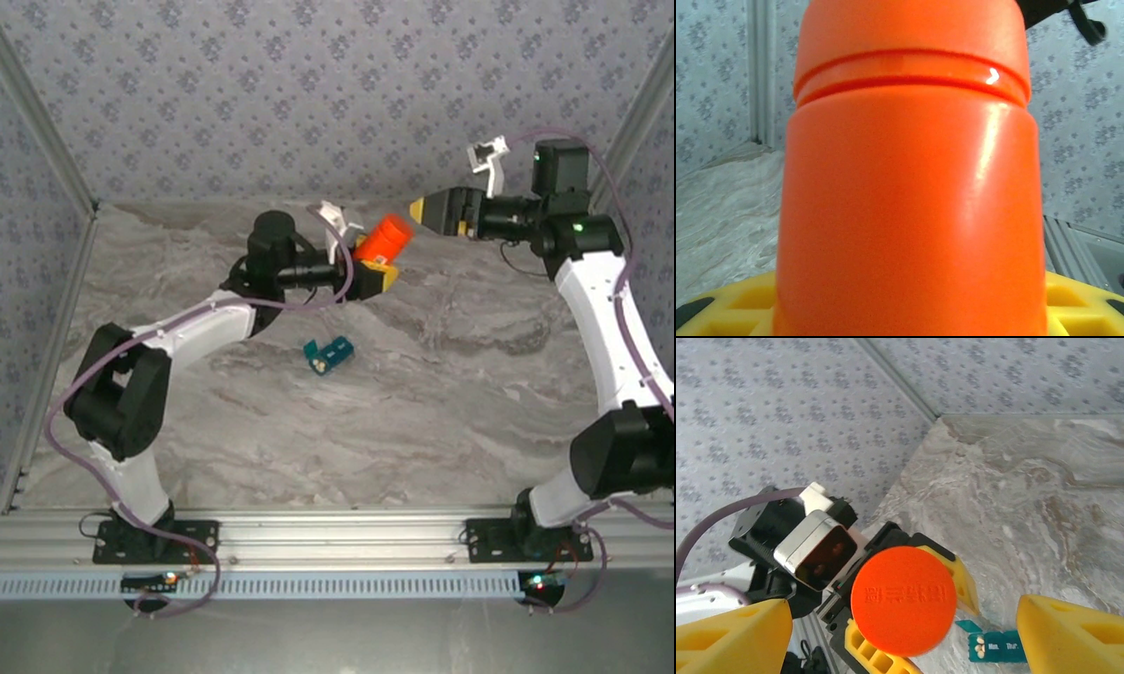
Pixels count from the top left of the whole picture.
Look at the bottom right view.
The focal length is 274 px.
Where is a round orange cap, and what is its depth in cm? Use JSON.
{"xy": [903, 598], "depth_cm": 12.5}
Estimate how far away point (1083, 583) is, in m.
0.37
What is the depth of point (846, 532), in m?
0.18
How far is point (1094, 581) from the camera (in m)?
0.37
